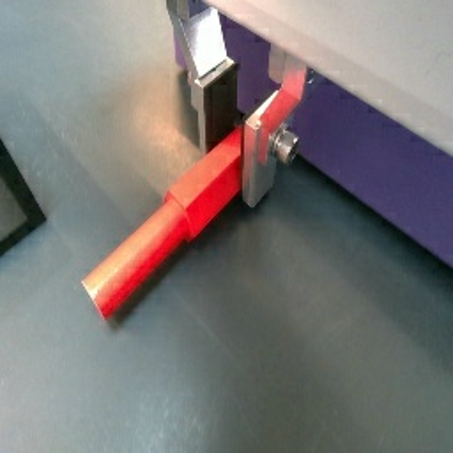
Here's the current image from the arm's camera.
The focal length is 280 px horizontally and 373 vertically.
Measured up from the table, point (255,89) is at 2.1 cm.
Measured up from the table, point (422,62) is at 8.7 cm.
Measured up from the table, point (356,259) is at 0.0 cm.
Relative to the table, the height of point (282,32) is 8.0 cm.
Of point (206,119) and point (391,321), point (206,119) is higher.
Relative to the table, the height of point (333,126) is 2.7 cm.
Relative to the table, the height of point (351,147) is 2.4 cm.
